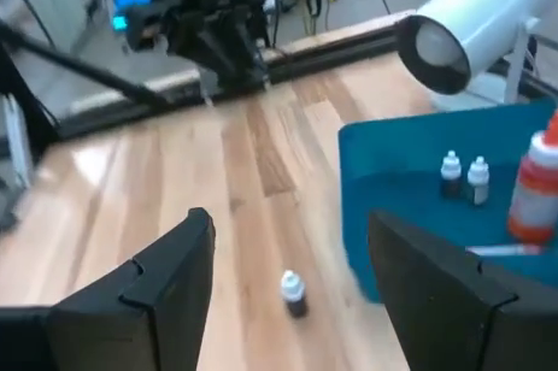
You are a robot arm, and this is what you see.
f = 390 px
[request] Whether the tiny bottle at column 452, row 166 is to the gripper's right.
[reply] Yes
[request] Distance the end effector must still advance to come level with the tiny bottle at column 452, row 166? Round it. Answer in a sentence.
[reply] The tiny bottle at column 452, row 166 is 25 cm ahead.
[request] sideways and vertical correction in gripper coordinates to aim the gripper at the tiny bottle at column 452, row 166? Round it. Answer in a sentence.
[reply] Go 18 cm right and 9 cm down.
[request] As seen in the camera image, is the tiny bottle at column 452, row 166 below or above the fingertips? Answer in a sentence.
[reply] The tiny bottle at column 452, row 166 appears above the fingertips in the camera image.
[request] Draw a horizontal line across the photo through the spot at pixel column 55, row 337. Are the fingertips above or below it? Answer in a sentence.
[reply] In the photo, the fingertips are above the spot at pixel column 55, row 337.
